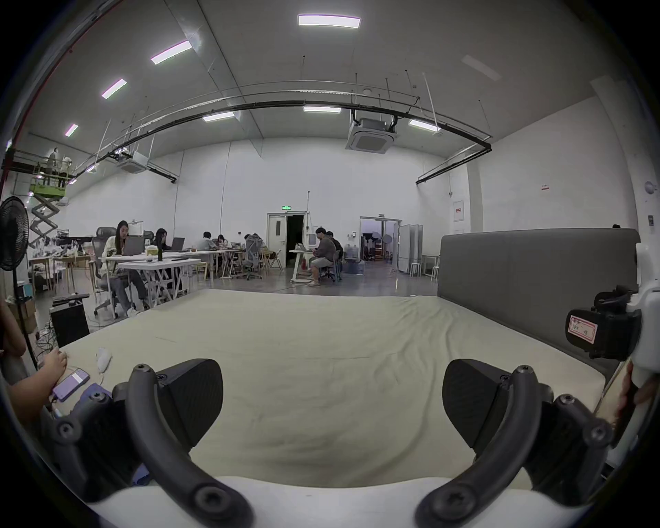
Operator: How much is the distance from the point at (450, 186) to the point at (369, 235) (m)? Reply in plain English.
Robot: The actual distance between the point at (450, 186) and the point at (369, 235) is close to 4.53 meters.
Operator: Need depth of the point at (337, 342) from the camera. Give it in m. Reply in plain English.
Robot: The distance from the camera to the point at (337, 342) is 0.73 meters.
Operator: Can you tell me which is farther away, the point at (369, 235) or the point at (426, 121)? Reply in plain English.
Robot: Between the point at (369, 235) and the point at (426, 121), the one lying at greater depth is the point at (369, 235).
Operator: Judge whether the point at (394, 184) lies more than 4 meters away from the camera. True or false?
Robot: True
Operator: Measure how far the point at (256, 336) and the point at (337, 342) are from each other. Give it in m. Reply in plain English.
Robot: The straight-line distance between the point at (256, 336) and the point at (337, 342) is 0.33 meters.
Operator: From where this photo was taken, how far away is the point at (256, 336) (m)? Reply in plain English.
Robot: The depth of the point at (256, 336) is 0.74 meters.
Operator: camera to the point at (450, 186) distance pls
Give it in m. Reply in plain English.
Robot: From the viewpoint of this photo, the point at (450, 186) is 7.30 meters away.
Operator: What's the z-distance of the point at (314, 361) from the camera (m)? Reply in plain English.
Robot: The range from the camera to the point at (314, 361) is 0.59 meters.
